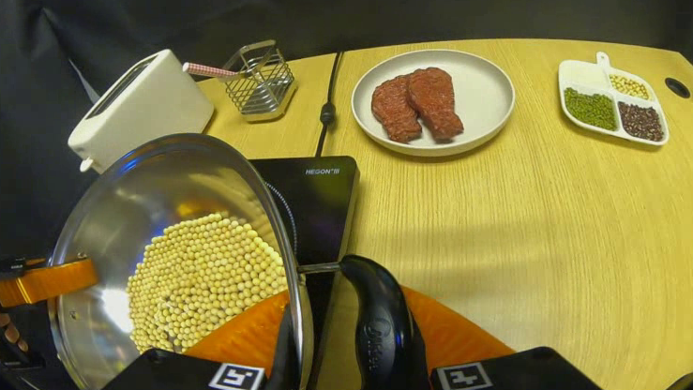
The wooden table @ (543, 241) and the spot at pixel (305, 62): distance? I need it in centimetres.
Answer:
51.0
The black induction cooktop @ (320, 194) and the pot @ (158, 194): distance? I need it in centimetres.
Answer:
14.4
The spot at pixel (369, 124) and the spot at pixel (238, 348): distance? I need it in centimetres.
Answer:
31.5
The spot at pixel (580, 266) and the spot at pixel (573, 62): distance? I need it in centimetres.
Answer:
34.2
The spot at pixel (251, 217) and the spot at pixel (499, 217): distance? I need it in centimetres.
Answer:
21.7
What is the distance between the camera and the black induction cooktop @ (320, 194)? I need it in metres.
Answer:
0.267
